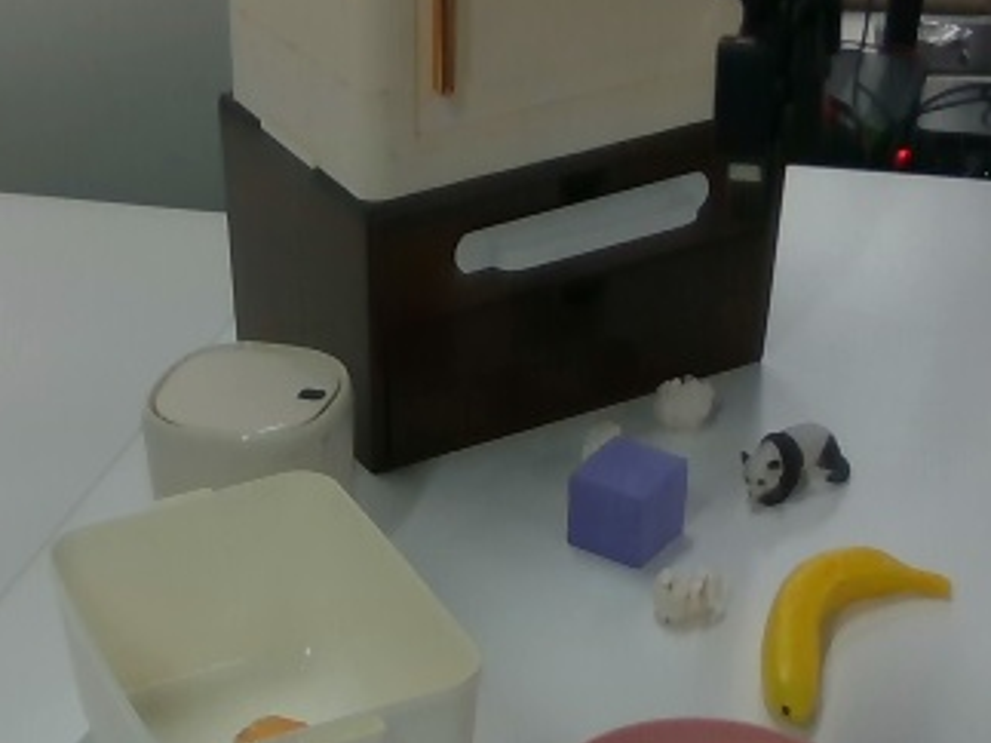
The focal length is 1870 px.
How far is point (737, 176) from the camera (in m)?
0.974
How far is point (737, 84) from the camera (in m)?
0.932
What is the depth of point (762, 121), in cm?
93.5
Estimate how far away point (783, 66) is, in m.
0.955
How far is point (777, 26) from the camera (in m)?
0.936
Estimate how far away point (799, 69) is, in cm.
95.7
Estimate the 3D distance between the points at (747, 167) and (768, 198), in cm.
2.3
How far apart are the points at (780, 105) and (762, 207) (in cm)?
5.4
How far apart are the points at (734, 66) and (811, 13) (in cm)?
7.9
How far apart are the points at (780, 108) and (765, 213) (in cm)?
5.6
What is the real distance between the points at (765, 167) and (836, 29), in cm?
11.7
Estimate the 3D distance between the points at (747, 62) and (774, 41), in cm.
2.8
